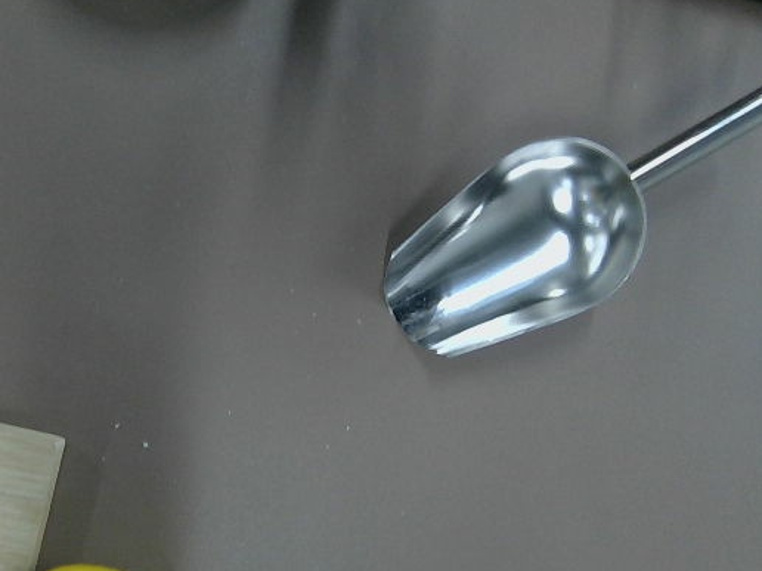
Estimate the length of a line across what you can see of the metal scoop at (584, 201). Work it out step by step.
True span ≈ 8.9 cm
Opposite edges: (540, 142), (634, 267)
Span in the image = √((634 − 540)² + (267 − 142)²) = 156 px
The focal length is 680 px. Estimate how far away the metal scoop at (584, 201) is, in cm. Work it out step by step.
Distance = focal length × true span / span in the image = 680 × 8.9 / 156 = 38.8 cm
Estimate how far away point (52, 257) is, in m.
0.392
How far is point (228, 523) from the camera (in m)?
0.401
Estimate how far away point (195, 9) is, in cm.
40.1
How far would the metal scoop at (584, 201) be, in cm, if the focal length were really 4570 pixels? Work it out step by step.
Distance = focal length × true span / span in the image = 4570 × 8.9 / 156 = 260.7 cm
